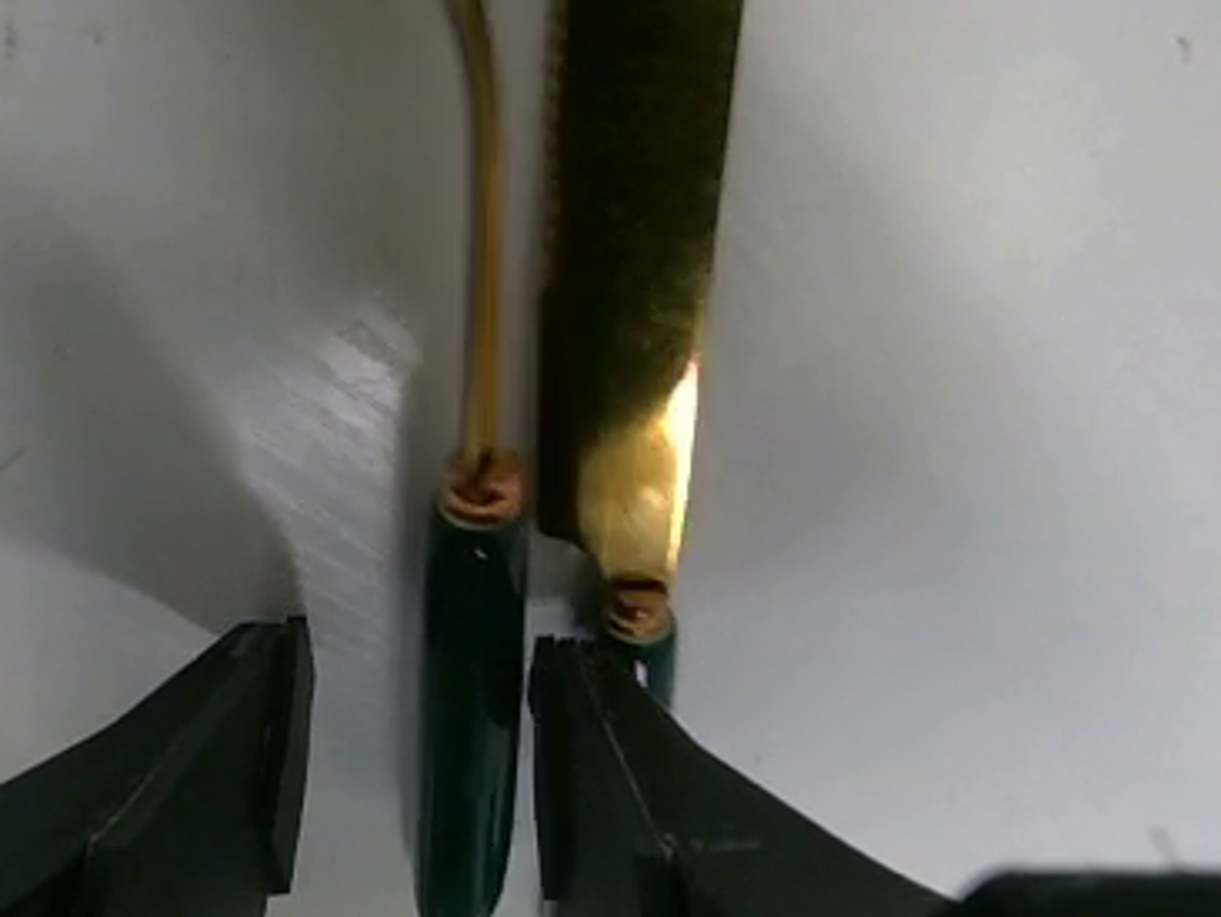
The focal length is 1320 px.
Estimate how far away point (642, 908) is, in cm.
7.6
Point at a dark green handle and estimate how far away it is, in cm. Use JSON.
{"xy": [475, 565], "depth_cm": 13.9}
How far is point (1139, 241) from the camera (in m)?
0.13
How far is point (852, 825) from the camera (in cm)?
19.6
